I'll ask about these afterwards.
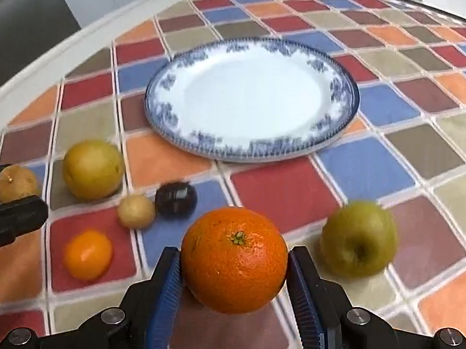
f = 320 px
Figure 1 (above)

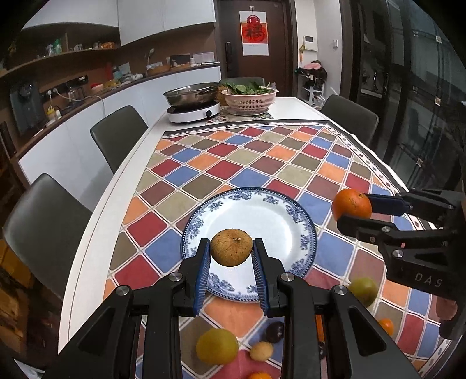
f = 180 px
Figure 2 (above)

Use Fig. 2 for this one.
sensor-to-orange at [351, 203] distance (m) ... 0.127
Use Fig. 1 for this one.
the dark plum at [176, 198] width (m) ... 0.031
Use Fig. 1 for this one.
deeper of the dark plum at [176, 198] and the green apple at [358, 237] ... dark plum
